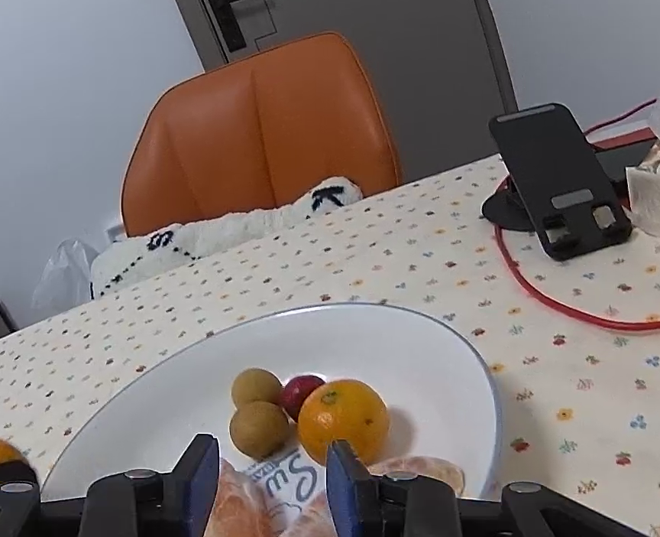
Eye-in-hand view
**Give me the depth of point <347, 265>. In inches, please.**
Roughly 16.7 in from the viewpoint.

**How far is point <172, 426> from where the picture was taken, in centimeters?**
It's 28.6 cm away.

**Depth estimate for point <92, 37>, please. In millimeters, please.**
Its depth is about 1537 mm.

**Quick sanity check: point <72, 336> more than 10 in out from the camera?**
Yes.

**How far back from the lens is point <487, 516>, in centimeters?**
Point <487, 516> sits about 8.7 cm away.

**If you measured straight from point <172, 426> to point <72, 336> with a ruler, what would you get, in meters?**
0.259 m or so.

